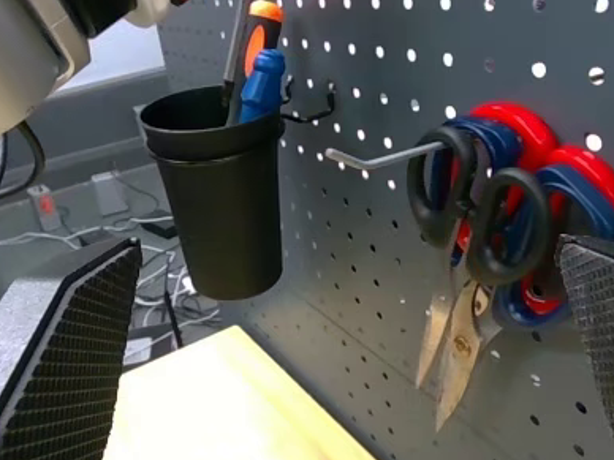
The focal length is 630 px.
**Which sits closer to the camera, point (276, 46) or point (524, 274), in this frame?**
Point (524, 274).

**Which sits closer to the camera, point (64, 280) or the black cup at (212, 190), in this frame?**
Point (64, 280).

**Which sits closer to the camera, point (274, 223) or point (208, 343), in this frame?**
Point (274, 223).

